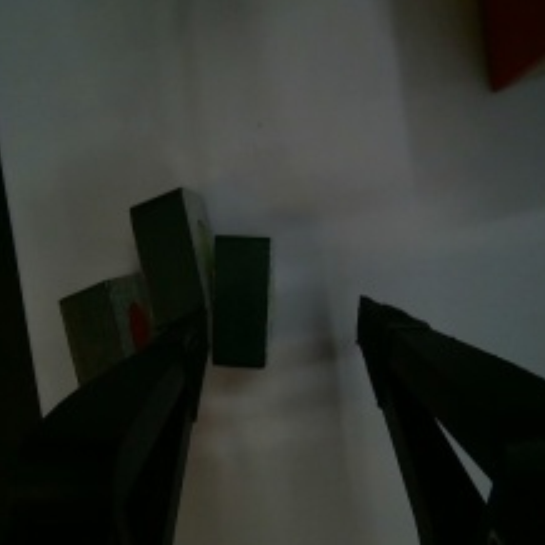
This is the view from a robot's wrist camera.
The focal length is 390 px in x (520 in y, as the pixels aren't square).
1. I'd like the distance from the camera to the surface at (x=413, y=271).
17.1 centimetres
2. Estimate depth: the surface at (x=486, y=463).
7.6 centimetres
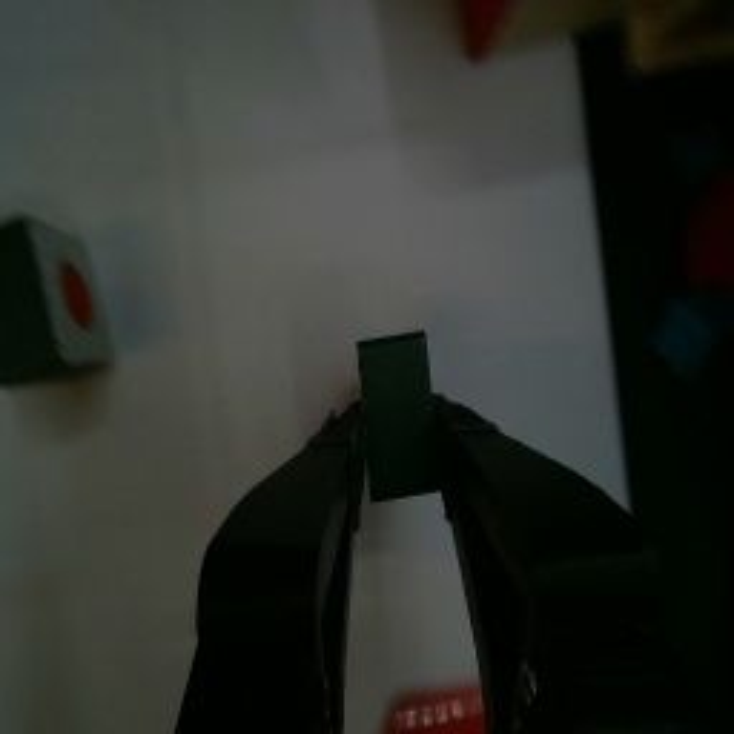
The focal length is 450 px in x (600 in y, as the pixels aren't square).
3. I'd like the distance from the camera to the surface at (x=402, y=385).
12.5 centimetres
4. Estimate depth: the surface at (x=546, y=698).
6.9 centimetres
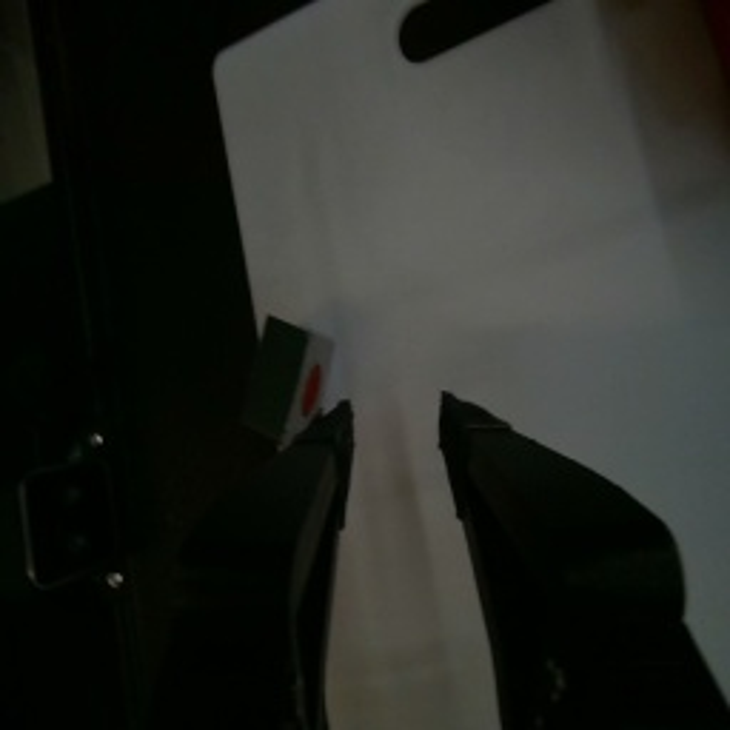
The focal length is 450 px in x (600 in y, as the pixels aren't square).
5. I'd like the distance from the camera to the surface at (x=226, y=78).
25.2 centimetres
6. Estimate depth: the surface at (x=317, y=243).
23.5 centimetres
